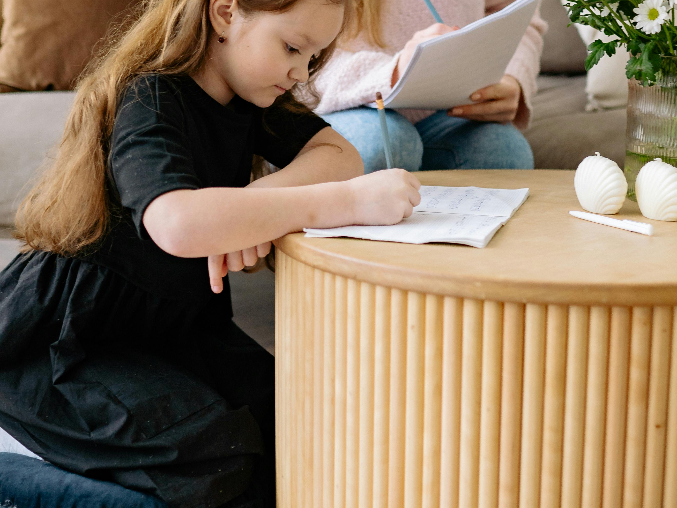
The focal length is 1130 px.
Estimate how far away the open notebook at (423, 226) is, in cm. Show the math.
Opposite edges: (304, 231), (528, 192)
Actual size ≈ 23.6 cm
Size in the image = sqrt((528 - 304)^2 + (231 - 192)^2) = 227 px
Depth = focal length * actual size / size in the image = 1130 * 23.6 / 227 = 117.5 cm
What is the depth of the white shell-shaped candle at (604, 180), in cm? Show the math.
Opposite edges: (599, 153), (599, 214)
Actual size ≈ 6.6 cm
Size in the image = 214 - 153 = 61 px
Depth = focal length * actual size / size in the image = 1130 * 6.6 / 61 = 122.3 cm
